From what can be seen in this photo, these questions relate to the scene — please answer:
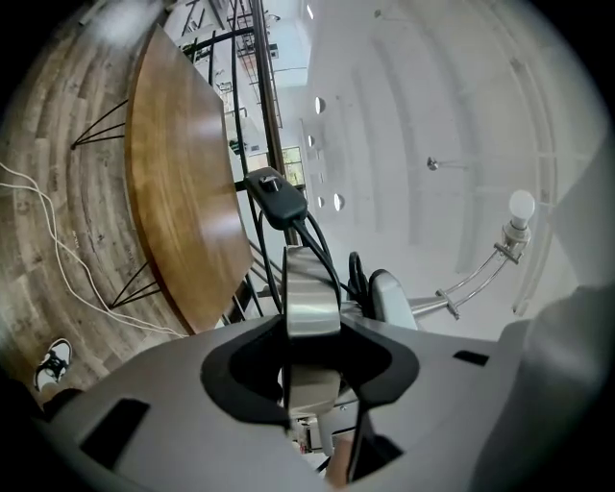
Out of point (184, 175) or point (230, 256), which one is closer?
point (184, 175)

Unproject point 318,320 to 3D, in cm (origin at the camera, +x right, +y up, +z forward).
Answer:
(0.7, -4.9, 8.8)

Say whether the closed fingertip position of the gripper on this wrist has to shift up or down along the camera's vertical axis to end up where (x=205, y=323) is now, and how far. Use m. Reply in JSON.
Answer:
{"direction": "down", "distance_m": 0.165}

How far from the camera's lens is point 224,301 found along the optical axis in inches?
18.04

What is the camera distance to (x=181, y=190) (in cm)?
31.7

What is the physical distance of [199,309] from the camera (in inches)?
12.77

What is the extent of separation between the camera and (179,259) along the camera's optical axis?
29.2cm

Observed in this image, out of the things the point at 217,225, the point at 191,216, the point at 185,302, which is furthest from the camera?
the point at 217,225

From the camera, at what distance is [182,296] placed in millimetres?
275

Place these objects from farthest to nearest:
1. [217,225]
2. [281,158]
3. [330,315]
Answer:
1. [281,158]
2. [217,225]
3. [330,315]

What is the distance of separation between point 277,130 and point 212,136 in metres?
0.385

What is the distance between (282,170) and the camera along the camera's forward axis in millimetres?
779

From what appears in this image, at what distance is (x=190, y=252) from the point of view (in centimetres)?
34.2

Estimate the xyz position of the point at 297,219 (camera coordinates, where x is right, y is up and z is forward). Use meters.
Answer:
(-0.008, 0.020, 0.108)

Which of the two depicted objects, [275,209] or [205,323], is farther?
[205,323]

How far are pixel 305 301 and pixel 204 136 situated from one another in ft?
2.309

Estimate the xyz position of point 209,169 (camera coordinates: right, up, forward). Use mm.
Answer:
(-389, 302, 466)

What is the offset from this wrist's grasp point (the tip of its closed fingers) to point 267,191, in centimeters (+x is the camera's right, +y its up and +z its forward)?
(-4.1, 9.8, 0.2)

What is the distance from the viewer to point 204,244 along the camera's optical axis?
0.412 m

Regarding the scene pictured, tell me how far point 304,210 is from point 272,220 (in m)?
0.025

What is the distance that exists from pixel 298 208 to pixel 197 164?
0.538 m

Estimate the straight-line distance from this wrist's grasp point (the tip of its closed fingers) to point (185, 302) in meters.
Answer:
0.366

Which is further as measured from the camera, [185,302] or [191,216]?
[191,216]

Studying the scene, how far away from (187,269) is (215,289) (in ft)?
0.455

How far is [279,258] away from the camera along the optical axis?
2.670m

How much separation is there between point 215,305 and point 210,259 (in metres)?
0.151
